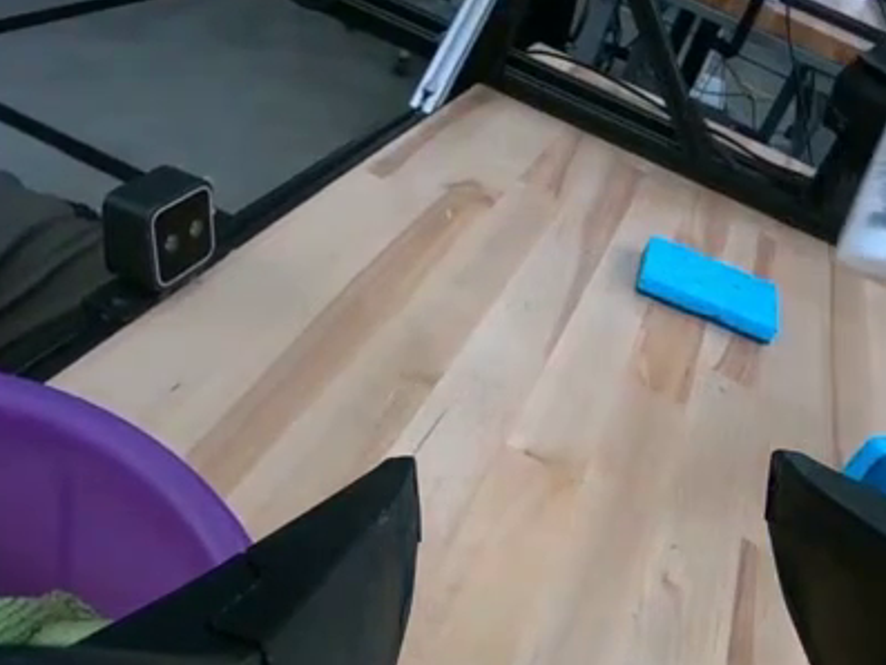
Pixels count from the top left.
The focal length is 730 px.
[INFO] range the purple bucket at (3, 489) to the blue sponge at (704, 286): 43.9 centimetres
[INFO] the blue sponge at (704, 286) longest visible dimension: 10.6 centimetres
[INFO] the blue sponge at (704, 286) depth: 51.7 centimetres
